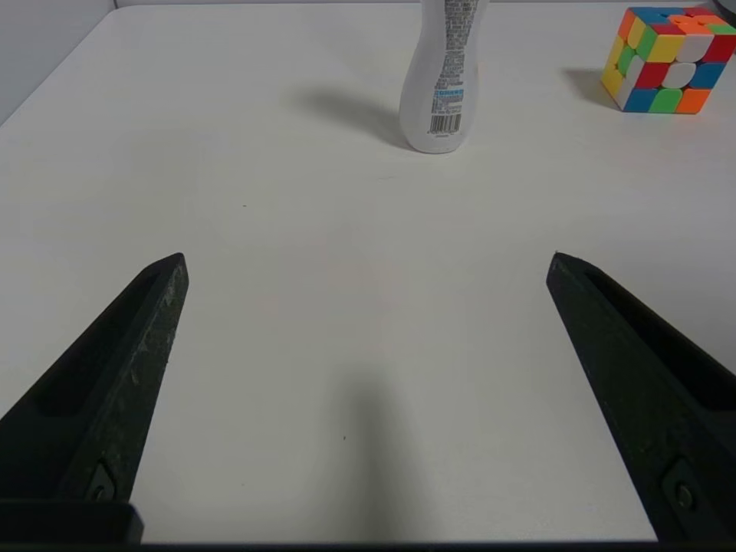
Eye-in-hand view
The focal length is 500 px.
Hey, which is nearer the camera, the spot at pixel (x=519, y=484) or the white bottle? Answer: the spot at pixel (x=519, y=484)
How far away from the viewer does the spot at pixel (x=412, y=219) sit (m)? Answer: 0.337 metres
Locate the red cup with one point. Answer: can't see any red cup
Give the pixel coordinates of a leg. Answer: no leg in this image
Which would the camera see as farther away: the spot at pixel (x=131, y=106) or the spot at pixel (x=356, y=37)? Answer: the spot at pixel (x=356, y=37)
